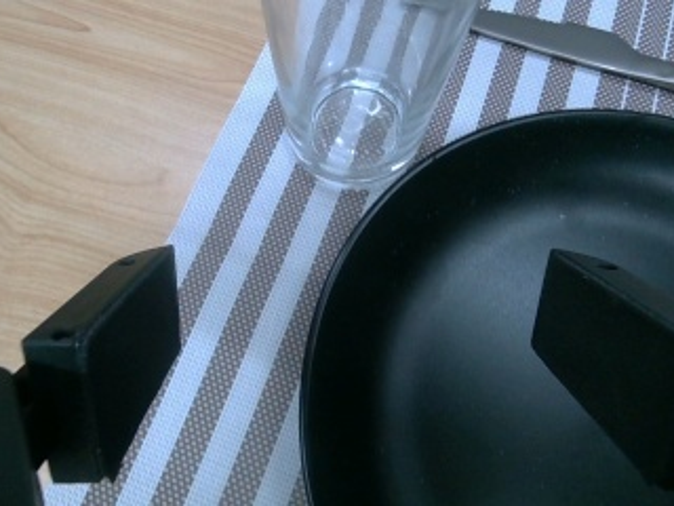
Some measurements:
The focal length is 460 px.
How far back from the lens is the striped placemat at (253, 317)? about 6.9in
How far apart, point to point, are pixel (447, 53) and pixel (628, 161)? about 3.9in
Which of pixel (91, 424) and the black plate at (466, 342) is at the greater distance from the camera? the black plate at (466, 342)
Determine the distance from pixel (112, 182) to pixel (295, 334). about 4.1in
